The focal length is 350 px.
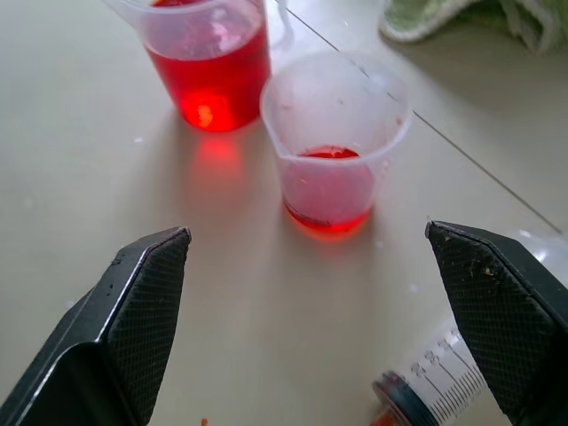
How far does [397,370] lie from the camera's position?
0.195m

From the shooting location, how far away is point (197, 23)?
218 mm

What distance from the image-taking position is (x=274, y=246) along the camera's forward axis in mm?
241

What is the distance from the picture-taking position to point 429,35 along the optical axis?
0.314 m

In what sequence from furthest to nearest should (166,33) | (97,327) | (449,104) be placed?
1. (449,104)
2. (166,33)
3. (97,327)

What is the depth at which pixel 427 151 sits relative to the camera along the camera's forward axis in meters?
0.264

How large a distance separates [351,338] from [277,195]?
11.0 cm

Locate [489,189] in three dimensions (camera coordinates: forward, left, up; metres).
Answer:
(0.246, -0.148, 0.017)

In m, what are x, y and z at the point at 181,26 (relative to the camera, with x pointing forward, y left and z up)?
(0.217, 0.061, 0.117)

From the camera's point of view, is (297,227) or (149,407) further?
(297,227)

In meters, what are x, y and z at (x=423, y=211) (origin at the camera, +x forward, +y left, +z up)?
(0.242, -0.099, 0.001)

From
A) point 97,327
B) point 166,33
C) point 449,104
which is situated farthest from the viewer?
point 449,104

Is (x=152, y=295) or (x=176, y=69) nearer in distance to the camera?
(x=152, y=295)

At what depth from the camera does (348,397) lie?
0.639ft

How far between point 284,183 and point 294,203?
1.7cm

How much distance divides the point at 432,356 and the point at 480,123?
18.2 centimetres

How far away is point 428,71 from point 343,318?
0.221 metres

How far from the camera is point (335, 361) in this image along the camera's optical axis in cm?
20.5

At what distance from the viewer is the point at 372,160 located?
0.182m

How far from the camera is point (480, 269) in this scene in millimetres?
77

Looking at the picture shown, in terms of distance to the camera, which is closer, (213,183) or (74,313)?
(74,313)

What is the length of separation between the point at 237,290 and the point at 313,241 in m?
0.060

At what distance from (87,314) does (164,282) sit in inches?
0.80
